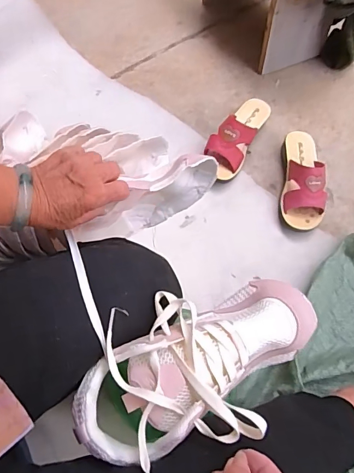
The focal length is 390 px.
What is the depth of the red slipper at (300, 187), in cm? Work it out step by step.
Opposite edges: (307, 133), (300, 231)
Actual size across the line of sight ≈ 20.0 cm
Apparent size = sqrt((307 - 300)^2 + (231 - 133)^2) = 98 px
Distance = focal length * actual size / apparent size = 390 * 20.0 / 98 = 79.6 cm
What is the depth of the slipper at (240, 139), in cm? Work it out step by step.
Opposite edges: (260, 99), (216, 180)
Actual size across the line of sight ≈ 19.9 cm
Apparent size = sqrt((260 - 216)^2 + (180 - 99)^2) = 92 px
Distance = focal length * actual size / apparent size = 390 * 19.9 / 92 = 84.4 cm
